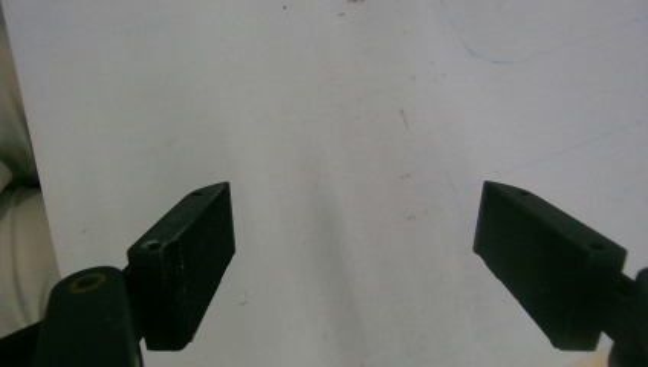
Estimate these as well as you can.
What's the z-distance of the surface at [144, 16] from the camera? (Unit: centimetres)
Approximately 23.3 centimetres.
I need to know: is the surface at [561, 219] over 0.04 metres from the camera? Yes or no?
Yes.
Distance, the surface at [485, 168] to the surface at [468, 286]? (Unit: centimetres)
Approximately 7.8 centimetres.
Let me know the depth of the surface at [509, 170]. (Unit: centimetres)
Approximately 22.3 centimetres.
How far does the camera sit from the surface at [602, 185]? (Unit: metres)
Approximately 0.224 metres.
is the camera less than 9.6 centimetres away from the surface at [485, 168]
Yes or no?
No.
